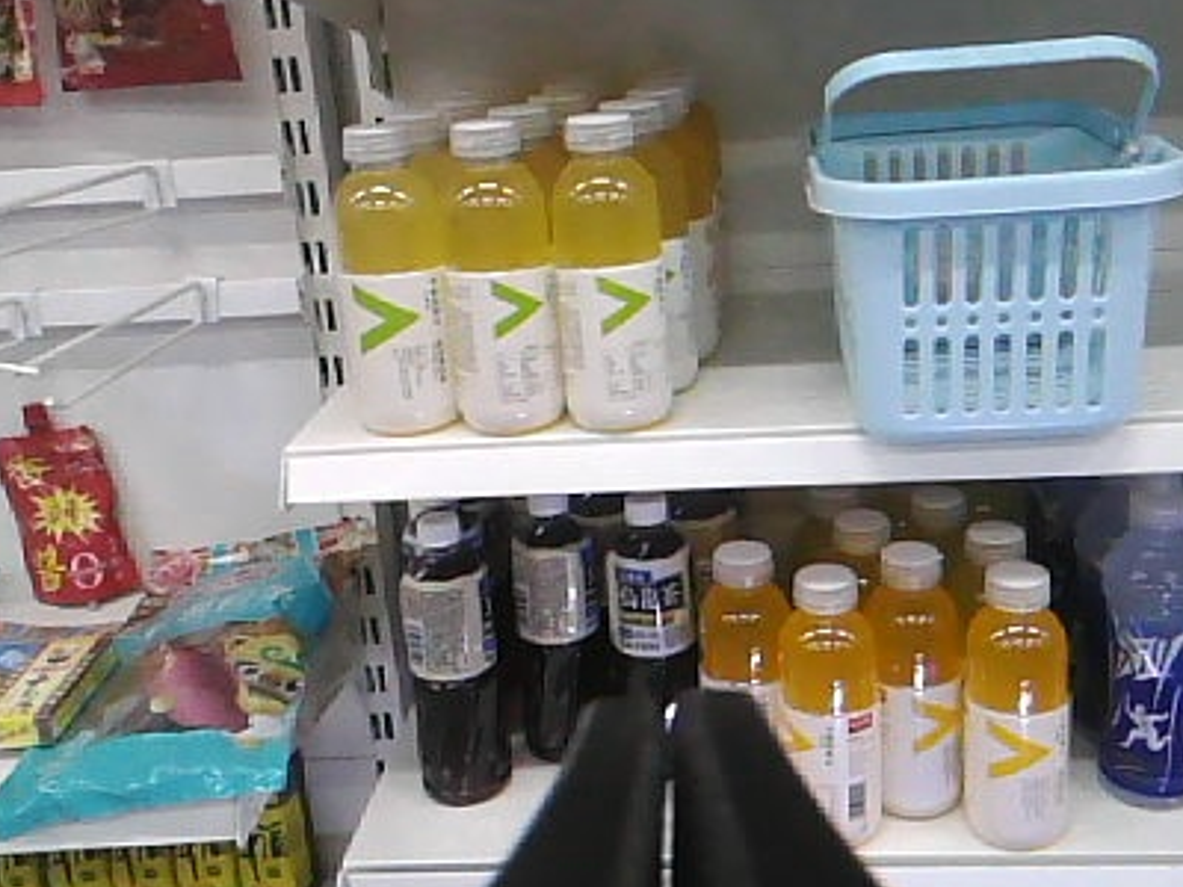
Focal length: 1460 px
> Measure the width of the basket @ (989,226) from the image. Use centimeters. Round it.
16 centimeters
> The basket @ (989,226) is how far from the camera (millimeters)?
759 millimeters
